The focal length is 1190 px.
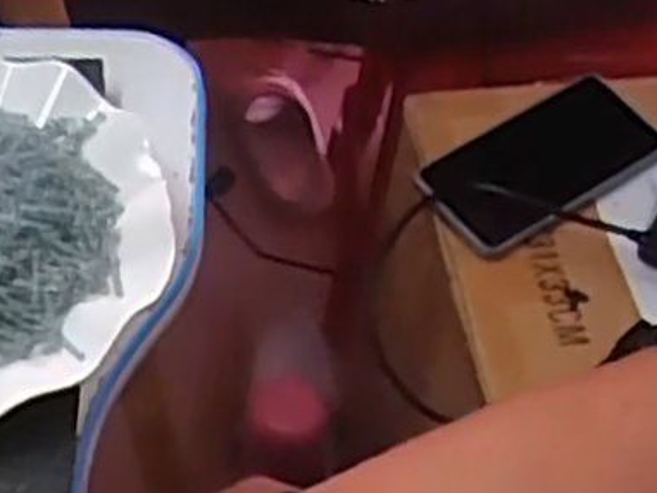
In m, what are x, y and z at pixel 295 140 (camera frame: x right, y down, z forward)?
(-0.041, -0.130, 1.477)

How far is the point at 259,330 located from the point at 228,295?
0.059 m

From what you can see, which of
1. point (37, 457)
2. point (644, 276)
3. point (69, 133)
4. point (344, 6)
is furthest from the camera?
point (344, 6)

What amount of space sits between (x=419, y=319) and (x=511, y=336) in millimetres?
71

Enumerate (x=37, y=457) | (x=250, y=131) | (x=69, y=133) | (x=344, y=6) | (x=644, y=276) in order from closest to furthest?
(x=37, y=457) → (x=69, y=133) → (x=644, y=276) → (x=344, y=6) → (x=250, y=131)

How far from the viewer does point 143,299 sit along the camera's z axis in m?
0.432

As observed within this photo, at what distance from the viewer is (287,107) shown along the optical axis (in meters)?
1.451

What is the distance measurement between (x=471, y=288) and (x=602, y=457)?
1.140 feet

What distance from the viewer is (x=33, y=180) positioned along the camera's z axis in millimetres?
447

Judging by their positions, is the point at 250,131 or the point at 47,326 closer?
the point at 47,326

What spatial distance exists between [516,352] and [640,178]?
0.153 metres

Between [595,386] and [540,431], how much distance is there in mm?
29

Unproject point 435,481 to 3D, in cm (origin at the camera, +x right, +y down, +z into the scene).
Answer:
(3.5, 7.8, 39.8)

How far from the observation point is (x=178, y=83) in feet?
1.837

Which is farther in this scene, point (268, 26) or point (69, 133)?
point (268, 26)

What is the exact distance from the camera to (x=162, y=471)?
106.9 cm

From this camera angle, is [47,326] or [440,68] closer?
[47,326]

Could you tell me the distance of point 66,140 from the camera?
0.478 metres

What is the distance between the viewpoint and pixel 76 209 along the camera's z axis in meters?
0.448

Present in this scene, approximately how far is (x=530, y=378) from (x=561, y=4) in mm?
310

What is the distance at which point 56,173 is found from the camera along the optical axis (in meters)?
0.452

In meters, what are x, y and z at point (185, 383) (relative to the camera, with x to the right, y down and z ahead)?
(-0.137, 0.132, 1.135)

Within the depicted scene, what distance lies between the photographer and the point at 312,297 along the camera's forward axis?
1199 mm
